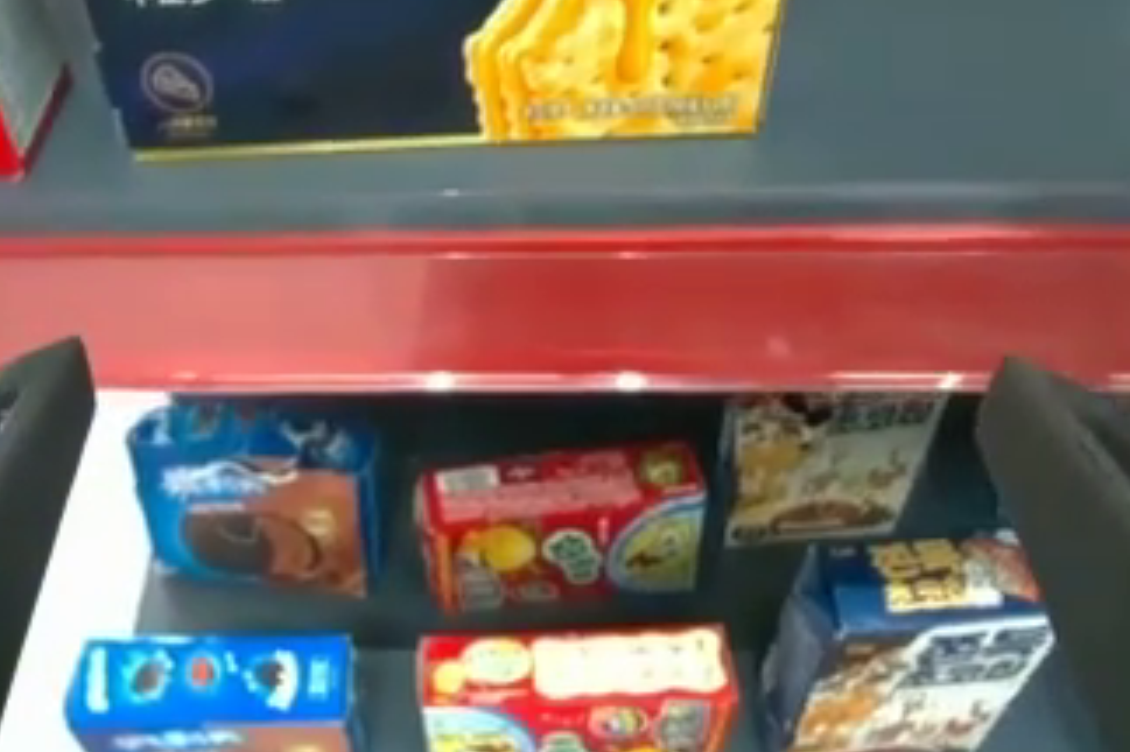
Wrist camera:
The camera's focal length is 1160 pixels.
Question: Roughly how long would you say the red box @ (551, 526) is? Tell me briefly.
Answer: Looks like 5.7 inches.

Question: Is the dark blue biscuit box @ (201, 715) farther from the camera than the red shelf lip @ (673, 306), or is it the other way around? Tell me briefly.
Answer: The more distant is the dark blue biscuit box.

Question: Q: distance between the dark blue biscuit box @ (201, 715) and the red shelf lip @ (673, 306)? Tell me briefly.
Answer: It's about 14.1 inches.

